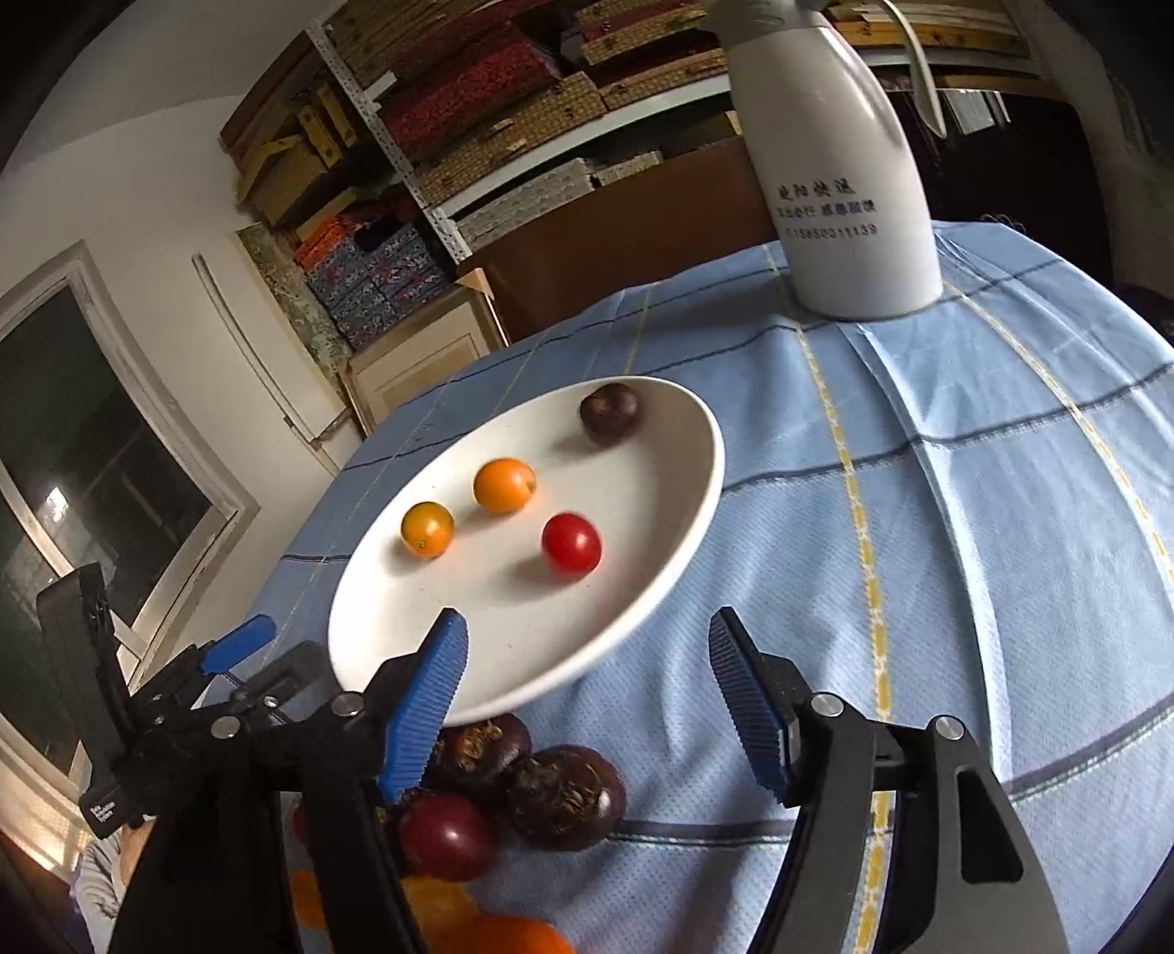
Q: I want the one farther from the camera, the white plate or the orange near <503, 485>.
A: the orange
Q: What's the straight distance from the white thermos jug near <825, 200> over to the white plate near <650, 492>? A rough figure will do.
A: 0.24 m
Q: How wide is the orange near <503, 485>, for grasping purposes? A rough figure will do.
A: 0.04 m
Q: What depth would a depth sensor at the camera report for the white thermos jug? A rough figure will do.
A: 0.23 m
